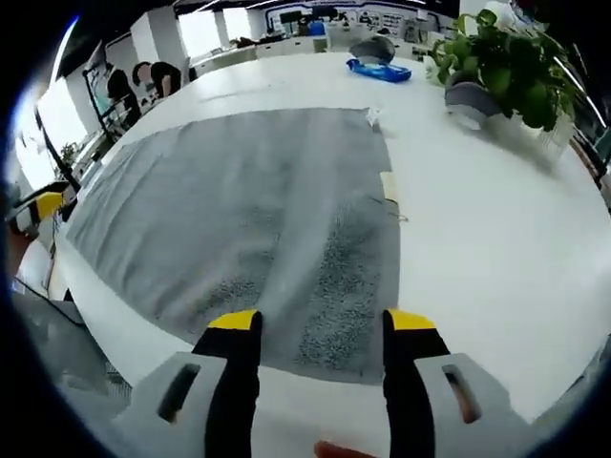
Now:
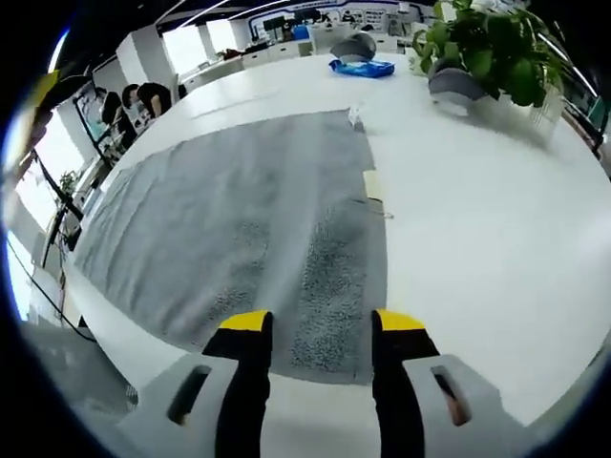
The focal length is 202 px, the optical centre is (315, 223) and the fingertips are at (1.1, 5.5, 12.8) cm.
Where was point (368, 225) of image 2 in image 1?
[383, 225]
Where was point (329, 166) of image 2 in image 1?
[346, 163]
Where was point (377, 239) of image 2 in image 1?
[392, 239]
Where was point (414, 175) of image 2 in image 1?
[429, 181]
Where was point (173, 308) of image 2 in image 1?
[169, 292]
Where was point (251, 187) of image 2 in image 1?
[263, 175]
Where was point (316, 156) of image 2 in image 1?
[333, 151]
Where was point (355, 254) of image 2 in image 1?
[370, 252]
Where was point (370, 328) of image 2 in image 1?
[381, 327]
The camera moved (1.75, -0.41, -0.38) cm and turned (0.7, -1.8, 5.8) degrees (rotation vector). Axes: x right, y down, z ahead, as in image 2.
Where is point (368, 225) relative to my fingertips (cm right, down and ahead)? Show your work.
In image 1: (383, 225)
Lens distortion: too large to triangulate
Depth by eye ~ 16.1 cm
Right of the camera = (x - centre x) * depth / focal length = (368 - 315) * 16.1 / 202 = 4.2 cm
Down from the camera = (y - centre y) * depth / focal length = (225 - 223) * 16.1 / 202 = 0.2 cm
Offset = (right, down, depth) - fingertips = (4.2, 0.2, 16.1) - (1.1, 5.5, 12.8) = (3.1, -5.3, 3.3) cm
Between the fingers? no
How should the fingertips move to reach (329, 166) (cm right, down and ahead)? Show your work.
In image 1: (346, 163)
Lens distortion: small
Corrected for the turn = (346, 163) rotated by (-0.7, 1.8, -5.8) degrees = (346, 162)
Disparity in x = 346 - 329 = 17 px
Pixels from centre = 346 - 315 = 31 px
Depth = (focal length * move right - pixels from centre * move ahead) / disparity = (202 * 1.75 - 31 * (-0.38)) / 17 = (353.5 - (-11.78)) / 17 = 365.28 / 17 = 21.5 cm
Right of the camera = (x - centre x) * depth / focal length = (329 - 315) * 21.5 / 202 = 1.5 cm
Down from the camera = (y - centre y) * depth / focal length = (166 - 223) * 21.5 / 202 = -6.1 cm
Offset = (right, down, depth) - fingertips = (1.5, -6.1, 21.5) - (1.1, 5.5, 12.8) = (0.4, -11.6, 8.7) cm
Between the fingers? no
